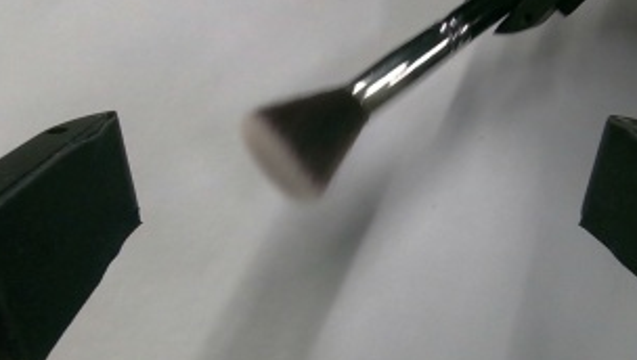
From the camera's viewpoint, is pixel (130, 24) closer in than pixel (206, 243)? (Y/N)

N.

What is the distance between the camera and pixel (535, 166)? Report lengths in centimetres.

18.5 cm.

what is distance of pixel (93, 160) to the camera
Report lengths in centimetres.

7.6 cm.

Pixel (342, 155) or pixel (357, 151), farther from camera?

Pixel (357, 151).

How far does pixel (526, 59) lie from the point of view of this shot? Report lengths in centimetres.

20.8 cm.

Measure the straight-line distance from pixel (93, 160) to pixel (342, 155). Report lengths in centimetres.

6.6 cm.

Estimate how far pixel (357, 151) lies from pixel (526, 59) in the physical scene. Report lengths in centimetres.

9.7 cm.

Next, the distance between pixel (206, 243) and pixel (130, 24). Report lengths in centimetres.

10.6 cm.

